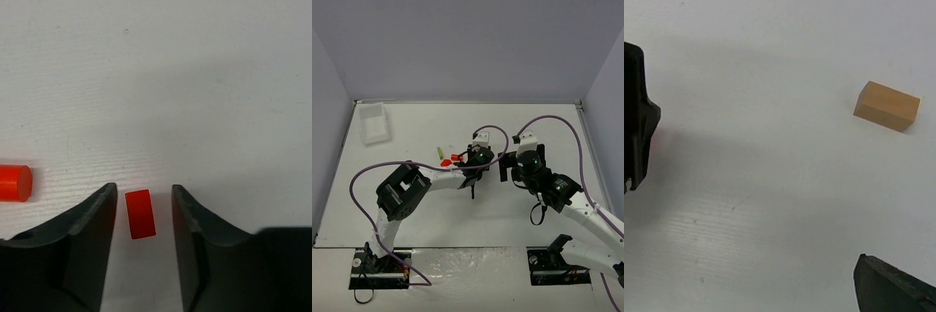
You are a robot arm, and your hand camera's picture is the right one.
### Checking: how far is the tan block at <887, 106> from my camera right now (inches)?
13.8 inches.

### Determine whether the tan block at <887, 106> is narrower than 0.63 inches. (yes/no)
No.

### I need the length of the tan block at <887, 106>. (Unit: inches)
2.1 inches.

